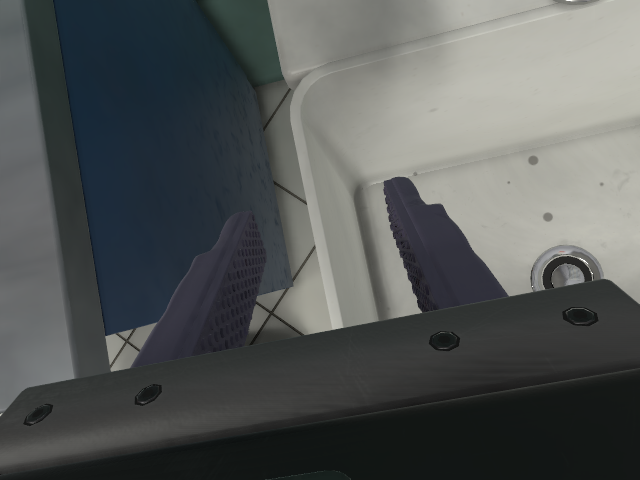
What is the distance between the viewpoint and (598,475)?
43mm

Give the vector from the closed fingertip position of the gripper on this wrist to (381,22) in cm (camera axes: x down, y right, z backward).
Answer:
(-14.3, 4.2, -11.0)

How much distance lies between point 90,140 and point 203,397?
0.387 m

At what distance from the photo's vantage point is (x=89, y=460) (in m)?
0.063

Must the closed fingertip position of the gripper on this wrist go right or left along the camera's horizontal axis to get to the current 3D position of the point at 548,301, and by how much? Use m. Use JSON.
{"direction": "right", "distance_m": 0.036}

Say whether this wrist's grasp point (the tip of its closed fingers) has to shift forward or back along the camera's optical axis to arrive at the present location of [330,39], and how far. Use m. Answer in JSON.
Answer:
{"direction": "forward", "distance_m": 0.114}

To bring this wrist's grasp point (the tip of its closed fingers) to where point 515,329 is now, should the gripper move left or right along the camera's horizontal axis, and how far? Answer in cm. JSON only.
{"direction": "right", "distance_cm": 2.9}

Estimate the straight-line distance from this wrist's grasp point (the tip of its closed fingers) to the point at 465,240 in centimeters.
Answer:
8.0

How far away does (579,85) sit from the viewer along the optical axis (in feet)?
1.339

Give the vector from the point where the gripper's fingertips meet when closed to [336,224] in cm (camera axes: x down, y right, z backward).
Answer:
(-0.5, 1.3, -17.9)

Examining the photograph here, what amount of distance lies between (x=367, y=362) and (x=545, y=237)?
1.902ft

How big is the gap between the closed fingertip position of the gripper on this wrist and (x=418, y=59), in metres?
0.182

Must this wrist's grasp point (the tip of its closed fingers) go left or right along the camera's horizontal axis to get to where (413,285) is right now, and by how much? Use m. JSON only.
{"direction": "right", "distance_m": 0.029}

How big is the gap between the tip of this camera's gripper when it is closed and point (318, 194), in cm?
11.9

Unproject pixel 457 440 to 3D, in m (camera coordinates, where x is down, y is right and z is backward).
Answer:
(0.024, 0.016, -0.050)

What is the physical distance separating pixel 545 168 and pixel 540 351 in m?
0.590

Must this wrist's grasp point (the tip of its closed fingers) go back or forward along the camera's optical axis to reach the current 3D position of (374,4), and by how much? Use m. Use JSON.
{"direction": "forward", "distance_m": 0.111}

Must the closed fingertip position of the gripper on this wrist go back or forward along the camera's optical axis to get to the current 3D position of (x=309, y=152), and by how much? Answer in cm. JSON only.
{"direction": "forward", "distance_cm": 11.7}

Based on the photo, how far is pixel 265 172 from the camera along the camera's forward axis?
1.107m

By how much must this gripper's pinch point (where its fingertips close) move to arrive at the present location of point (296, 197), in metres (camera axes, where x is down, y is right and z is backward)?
(-0.110, -0.067, -0.994)
